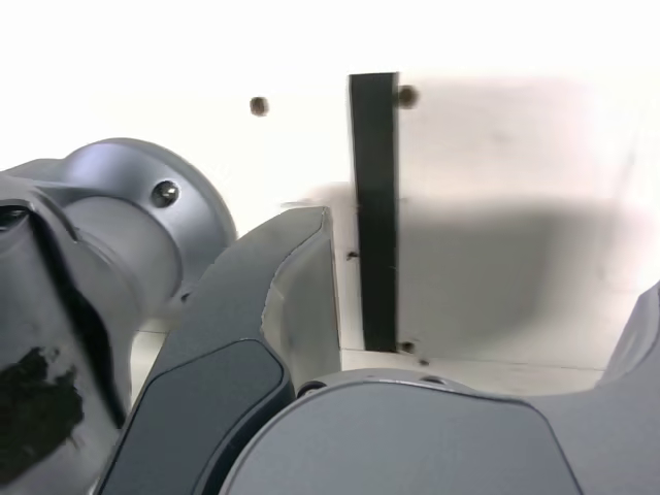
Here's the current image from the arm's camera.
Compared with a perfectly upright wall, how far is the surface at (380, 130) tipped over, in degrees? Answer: 90
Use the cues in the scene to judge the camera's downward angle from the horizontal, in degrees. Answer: 59
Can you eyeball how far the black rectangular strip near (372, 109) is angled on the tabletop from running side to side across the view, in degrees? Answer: 85
